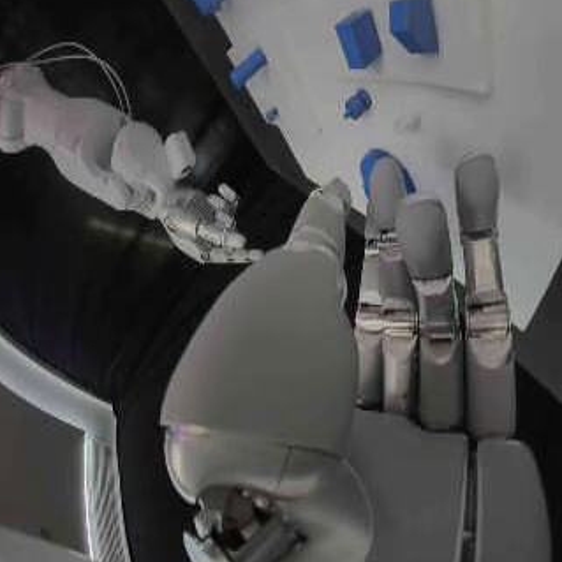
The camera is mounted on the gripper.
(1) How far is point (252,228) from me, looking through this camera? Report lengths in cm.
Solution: 114.5cm
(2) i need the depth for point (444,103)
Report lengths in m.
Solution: 0.103m
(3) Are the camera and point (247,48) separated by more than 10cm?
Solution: Yes
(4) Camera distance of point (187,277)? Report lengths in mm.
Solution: 1371mm
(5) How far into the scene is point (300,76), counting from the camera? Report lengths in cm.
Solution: 21.1cm
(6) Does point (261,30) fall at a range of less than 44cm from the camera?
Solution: Yes
